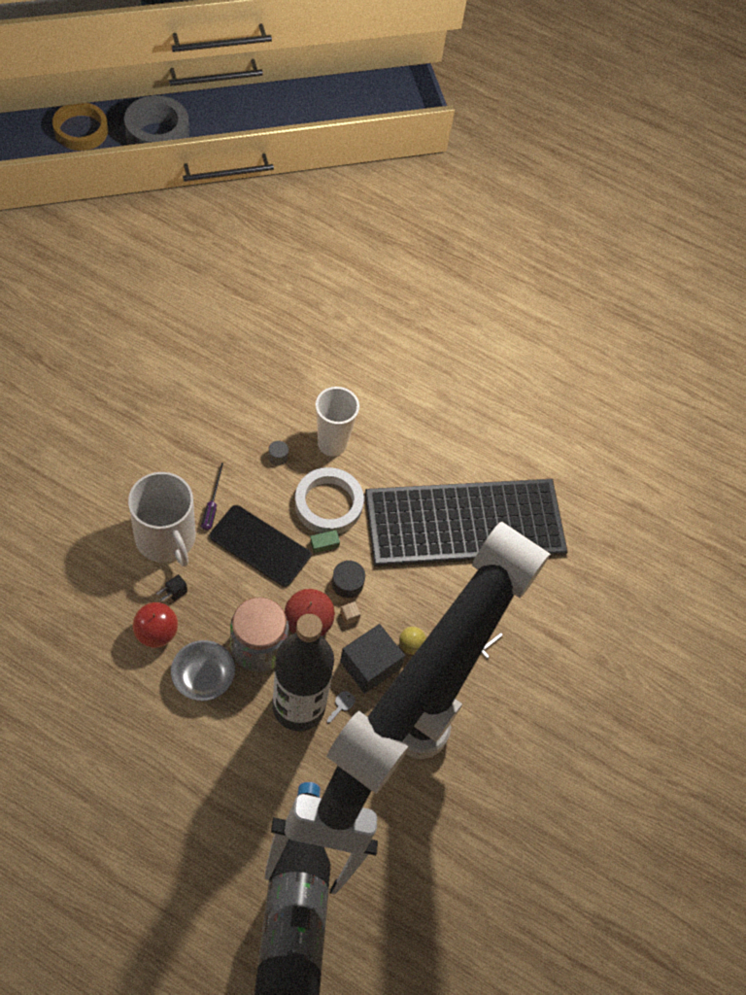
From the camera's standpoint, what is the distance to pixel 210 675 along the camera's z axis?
1754 mm

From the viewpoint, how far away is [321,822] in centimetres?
141.5

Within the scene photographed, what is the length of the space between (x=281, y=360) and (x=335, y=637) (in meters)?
0.495

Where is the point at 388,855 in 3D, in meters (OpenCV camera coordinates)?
(0.020, 0.484, 1.663)

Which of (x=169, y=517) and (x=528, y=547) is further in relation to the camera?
(x=169, y=517)

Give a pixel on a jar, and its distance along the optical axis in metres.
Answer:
[257, 634], 1.692 metres

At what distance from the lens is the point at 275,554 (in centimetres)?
184.9

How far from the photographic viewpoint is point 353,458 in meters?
1.950

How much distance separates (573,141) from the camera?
2.321 meters

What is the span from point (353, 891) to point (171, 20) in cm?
131.4

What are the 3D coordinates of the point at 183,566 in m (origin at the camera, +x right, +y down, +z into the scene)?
(-0.276, 0.100, 1.786)

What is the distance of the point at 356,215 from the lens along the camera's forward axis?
218.6 centimetres

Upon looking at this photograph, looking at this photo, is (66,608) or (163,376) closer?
(66,608)

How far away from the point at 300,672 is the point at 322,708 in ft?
0.527

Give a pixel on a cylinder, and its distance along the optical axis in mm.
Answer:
(348, 579), 1817 mm

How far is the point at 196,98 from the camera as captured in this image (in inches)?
88.77

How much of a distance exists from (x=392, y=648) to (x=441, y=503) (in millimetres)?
272

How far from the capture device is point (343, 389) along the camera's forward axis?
1873mm

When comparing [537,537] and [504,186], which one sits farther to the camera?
[504,186]
